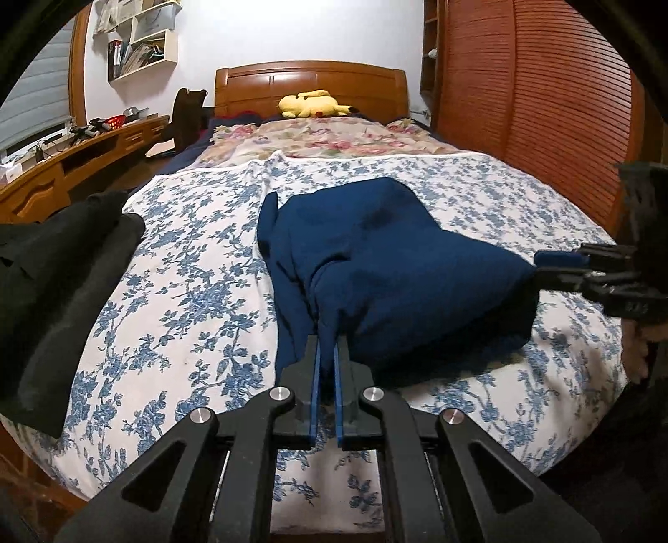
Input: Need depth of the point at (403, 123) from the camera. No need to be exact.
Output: Around 136 cm.
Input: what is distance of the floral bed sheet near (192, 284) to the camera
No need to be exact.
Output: The depth is 27 cm.
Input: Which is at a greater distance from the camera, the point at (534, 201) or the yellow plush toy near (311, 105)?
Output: The yellow plush toy near (311, 105), I'd say.
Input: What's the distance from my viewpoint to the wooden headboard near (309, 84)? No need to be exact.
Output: 134 cm or so.
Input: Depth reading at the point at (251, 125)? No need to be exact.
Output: 122 cm or so.
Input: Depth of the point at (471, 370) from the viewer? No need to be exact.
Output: About 17 cm.
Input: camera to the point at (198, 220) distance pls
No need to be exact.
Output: It's about 39 cm away.
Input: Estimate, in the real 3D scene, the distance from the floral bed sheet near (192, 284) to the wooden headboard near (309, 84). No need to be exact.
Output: Just about 170 cm.
